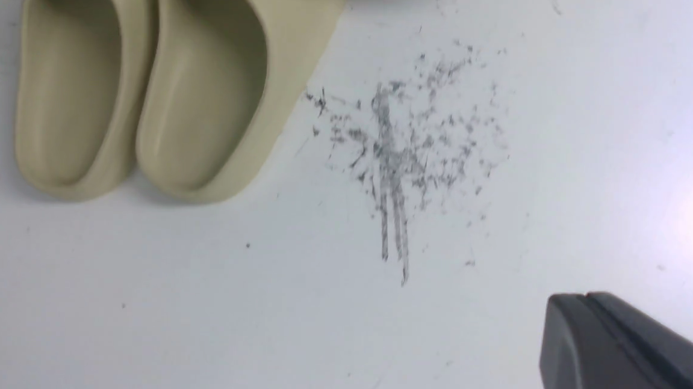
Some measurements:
In this image, is the spot at pixel x=514, y=107 over 9.4 in away from the camera? Return a boolean. True
Is the spot at pixel x=412, y=340 more distant from the camera than 9.9 in? Return a boolean. True
Quick one: depth of the spot at pixel x=610, y=15, in inches? 15.4 in
Find the depth of the spot at pixel x=104, y=46. Answer in inches. 16.9 in
Calculate the distance from the spot at pixel x=610, y=15 to the spot at pixel x=412, y=340. Answer in inches. 10.7 in
How far away does the spot at pixel x=601, y=240 sit from the point where this was shot, in inches? 14.4 in
I want to know how far the spot at pixel x=150, y=353 is from the camera. Answer in inches. 16.0 in
